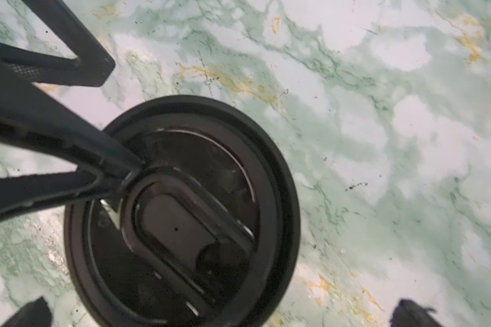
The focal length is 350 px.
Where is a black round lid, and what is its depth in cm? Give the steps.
Pixel: (180, 251)
Opposite edges: (116, 196), (289, 279)
Size in the image = √((289 - 116)² + (279 - 196)²) = 192 px
Physical size ≈ 6.5 cm
Distance from the camera = focal length · physical size / size in the image = 350 · 6.5 / 192 = 11.8 cm
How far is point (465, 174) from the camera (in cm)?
23.1
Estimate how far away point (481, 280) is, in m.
0.221
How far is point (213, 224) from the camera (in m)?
0.119
